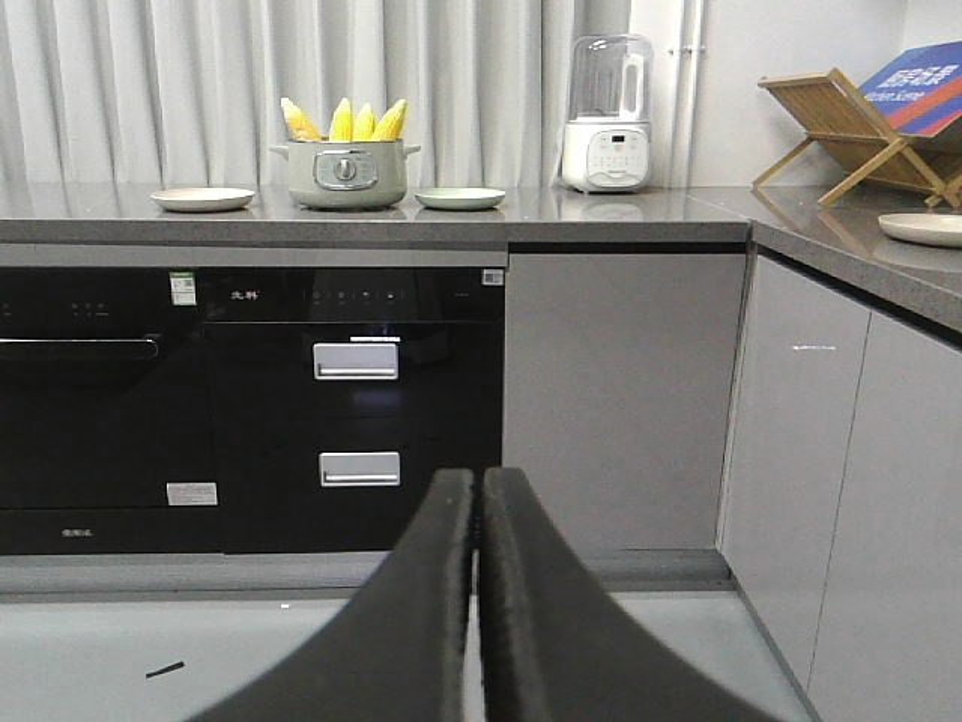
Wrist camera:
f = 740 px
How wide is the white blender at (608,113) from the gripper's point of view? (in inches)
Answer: approx. 8.2 in
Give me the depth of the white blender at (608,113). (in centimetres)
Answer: approx. 181.1 cm
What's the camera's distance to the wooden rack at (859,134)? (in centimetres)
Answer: approx. 158.7 cm
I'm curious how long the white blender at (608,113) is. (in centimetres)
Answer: approx. 35.7 cm
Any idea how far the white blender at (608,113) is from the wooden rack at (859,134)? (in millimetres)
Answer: approx. 550 mm
